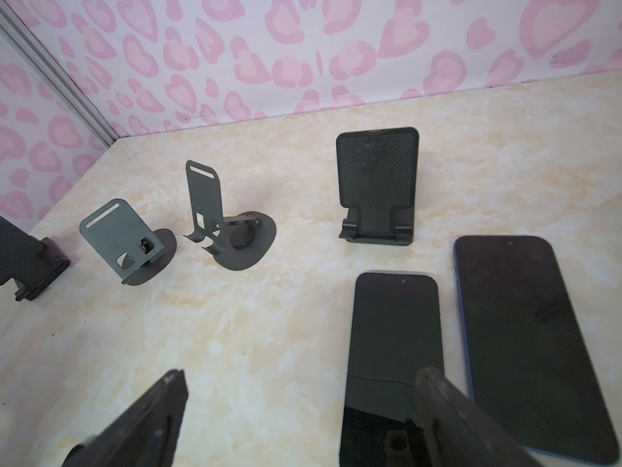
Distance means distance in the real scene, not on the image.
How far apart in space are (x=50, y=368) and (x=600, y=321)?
52.7 centimetres

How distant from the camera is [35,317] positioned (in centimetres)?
34.4

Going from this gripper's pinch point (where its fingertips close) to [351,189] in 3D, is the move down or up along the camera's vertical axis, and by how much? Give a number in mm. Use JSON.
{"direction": "up", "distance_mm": 90}

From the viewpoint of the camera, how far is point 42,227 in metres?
0.481

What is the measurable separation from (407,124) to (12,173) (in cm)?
77.9

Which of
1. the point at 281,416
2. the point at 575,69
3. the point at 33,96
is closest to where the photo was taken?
the point at 281,416

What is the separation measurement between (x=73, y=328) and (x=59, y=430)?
11.2 cm

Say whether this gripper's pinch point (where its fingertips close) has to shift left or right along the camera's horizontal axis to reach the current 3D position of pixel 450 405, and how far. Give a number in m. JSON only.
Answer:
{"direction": "right", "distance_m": 0.045}

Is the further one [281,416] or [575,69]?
[575,69]

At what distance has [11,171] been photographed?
0.520 m

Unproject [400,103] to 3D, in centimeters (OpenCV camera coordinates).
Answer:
(13.7, -18.9, 41.2)

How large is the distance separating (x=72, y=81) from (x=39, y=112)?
0.098 metres

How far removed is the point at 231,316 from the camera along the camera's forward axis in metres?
0.271

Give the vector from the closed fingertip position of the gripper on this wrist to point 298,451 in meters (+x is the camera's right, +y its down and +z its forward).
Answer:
(-0.004, 0.101, 0.099)

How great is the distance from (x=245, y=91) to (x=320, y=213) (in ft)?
1.087

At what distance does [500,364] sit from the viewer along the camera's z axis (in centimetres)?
18.8

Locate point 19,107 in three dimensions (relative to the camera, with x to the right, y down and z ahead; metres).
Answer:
(-0.619, -0.251, 0.526)

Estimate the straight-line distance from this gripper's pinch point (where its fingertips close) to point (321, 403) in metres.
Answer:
0.137

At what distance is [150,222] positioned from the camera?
0.402 metres

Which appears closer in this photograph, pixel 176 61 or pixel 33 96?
pixel 176 61

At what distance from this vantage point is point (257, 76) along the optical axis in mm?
479

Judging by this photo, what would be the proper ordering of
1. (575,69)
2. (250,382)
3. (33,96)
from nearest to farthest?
(250,382) → (575,69) → (33,96)

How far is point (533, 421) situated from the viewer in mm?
169

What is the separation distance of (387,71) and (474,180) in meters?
0.237

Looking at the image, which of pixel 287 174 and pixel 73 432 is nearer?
pixel 73 432

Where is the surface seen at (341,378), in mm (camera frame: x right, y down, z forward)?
(25, 111, 214)

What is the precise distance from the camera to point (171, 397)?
0.086 m
